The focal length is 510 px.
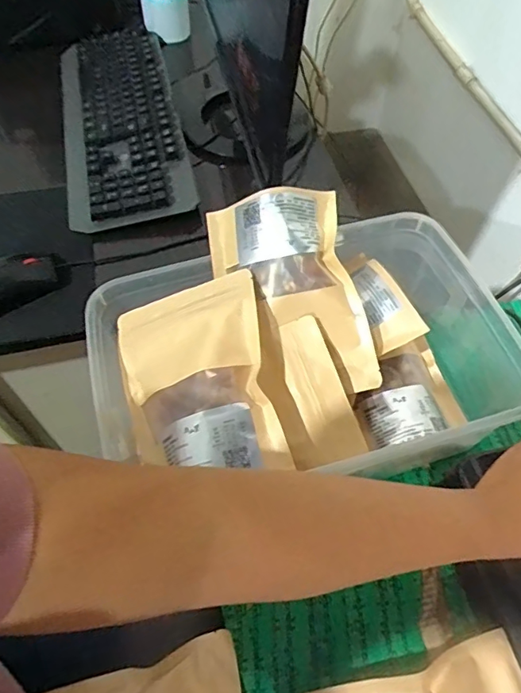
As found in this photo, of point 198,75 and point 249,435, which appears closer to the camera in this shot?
point 249,435

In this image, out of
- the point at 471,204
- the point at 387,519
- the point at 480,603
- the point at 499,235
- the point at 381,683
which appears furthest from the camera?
the point at 471,204

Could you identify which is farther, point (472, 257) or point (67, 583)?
point (472, 257)

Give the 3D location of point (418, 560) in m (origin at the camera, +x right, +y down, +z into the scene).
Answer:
(0.102, 0.138, 0.327)

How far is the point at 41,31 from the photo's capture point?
0.933 metres

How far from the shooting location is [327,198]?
1.583 feet

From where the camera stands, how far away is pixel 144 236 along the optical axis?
64.3 centimetres

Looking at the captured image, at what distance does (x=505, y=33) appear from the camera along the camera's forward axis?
3.195ft

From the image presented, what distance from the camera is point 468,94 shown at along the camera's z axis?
1.012 m

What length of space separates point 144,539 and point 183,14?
3.043ft

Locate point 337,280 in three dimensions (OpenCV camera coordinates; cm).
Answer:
(7.2, -6.2, 47.2)

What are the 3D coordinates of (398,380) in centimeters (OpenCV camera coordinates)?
(13.8, 3.5, 50.6)

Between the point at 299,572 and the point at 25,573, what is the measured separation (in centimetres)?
14.9

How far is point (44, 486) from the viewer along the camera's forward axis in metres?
0.244

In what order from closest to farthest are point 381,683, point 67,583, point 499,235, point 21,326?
point 67,583
point 381,683
point 21,326
point 499,235

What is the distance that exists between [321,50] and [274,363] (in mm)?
1015

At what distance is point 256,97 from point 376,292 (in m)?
0.315

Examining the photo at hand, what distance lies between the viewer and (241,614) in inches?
17.21

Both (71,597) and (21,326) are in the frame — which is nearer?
(71,597)

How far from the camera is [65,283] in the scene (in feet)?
1.922

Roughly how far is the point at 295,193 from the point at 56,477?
0.338 meters

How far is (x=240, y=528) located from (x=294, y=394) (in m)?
0.181

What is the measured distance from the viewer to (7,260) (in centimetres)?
55.4
